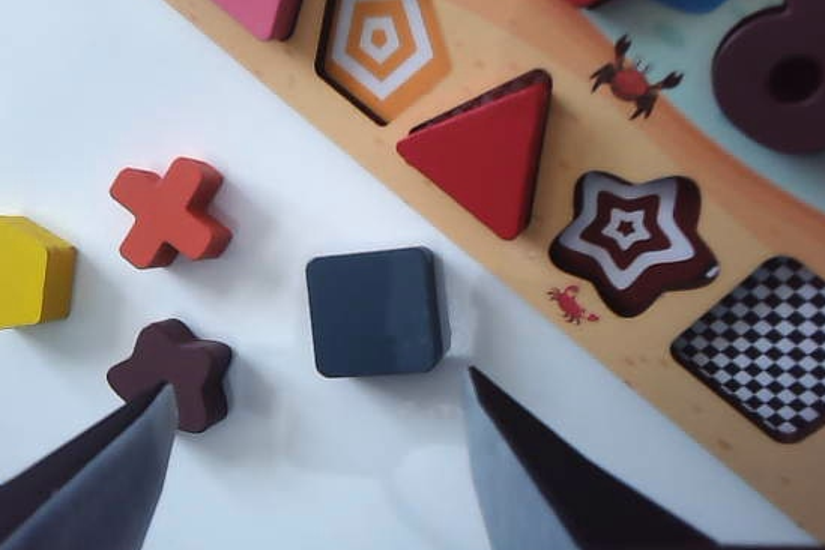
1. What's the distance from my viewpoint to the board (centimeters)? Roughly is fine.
17 cm
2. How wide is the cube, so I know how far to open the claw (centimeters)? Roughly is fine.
3 cm
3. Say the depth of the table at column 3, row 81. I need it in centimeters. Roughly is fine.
20 cm
